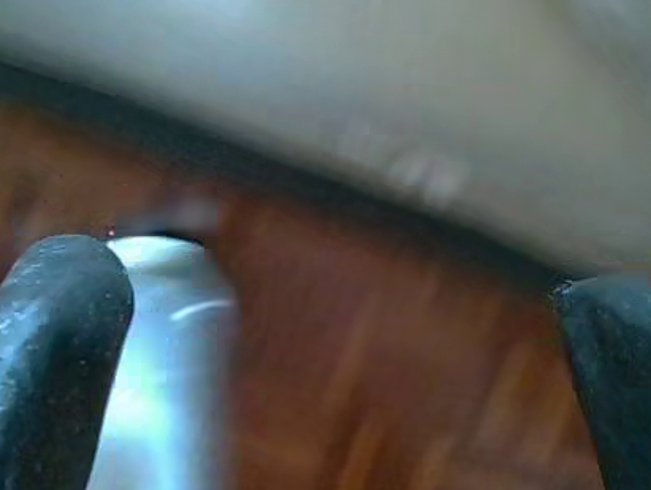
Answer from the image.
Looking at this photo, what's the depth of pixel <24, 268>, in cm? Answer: 8.2cm.
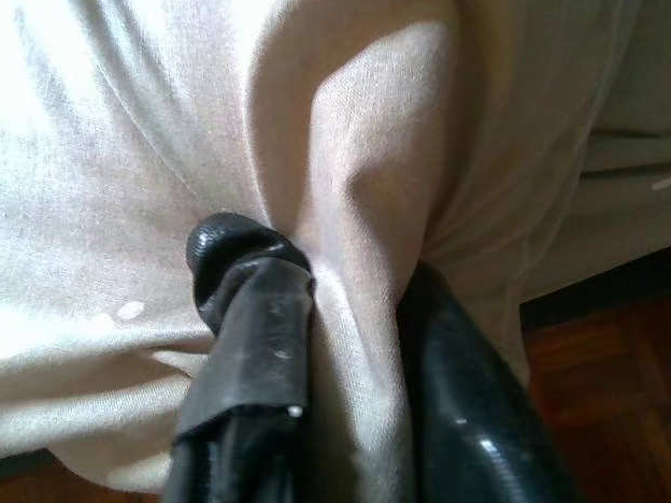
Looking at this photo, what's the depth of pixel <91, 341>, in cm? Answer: 9.9cm.
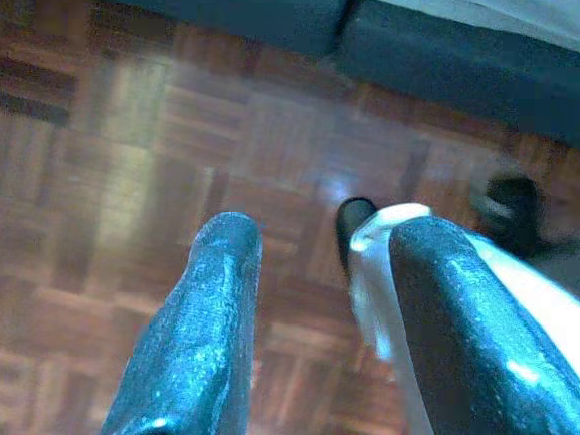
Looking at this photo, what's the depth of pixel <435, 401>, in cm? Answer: 7.7cm.
